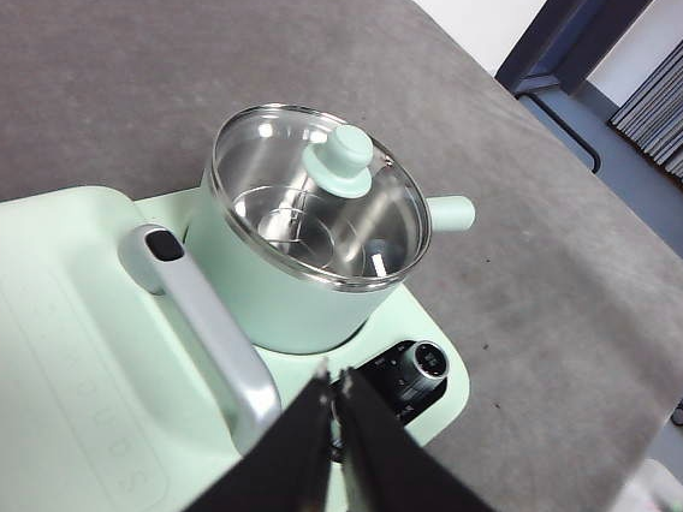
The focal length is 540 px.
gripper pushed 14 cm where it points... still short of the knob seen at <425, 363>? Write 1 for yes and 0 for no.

1

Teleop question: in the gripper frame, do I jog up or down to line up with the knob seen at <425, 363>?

Go down.

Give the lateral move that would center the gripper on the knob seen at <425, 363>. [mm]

That's 64 mm to the right.

